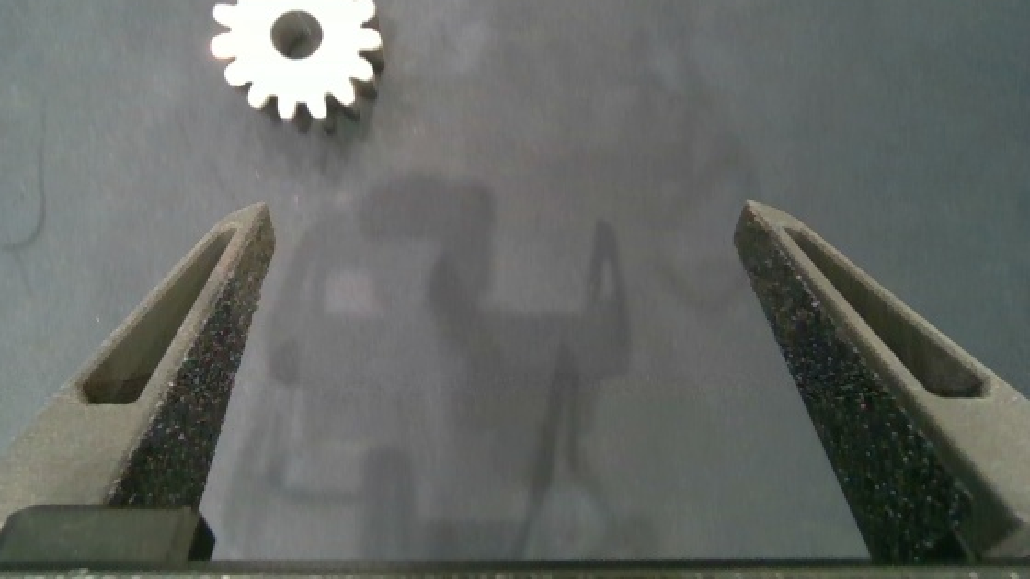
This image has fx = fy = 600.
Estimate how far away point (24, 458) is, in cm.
6.8
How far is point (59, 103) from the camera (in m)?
0.204
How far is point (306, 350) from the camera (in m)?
0.217
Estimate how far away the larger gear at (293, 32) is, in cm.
18.0
